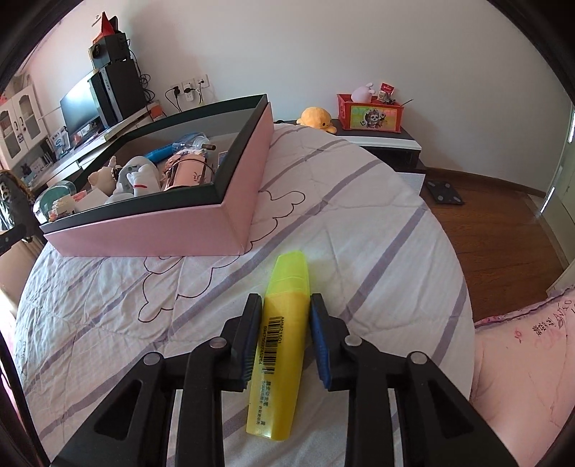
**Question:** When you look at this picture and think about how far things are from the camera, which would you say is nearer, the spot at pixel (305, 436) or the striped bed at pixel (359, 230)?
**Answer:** the spot at pixel (305, 436)

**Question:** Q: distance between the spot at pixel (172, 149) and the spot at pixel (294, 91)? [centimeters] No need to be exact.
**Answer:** 109 centimeters

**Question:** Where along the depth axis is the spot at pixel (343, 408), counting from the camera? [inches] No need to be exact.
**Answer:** 3 inches

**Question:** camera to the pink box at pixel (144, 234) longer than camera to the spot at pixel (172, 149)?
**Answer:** no

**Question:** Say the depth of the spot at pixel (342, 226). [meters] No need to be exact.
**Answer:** 0.15 meters

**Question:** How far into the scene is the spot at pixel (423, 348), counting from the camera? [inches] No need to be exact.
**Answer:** 4 inches

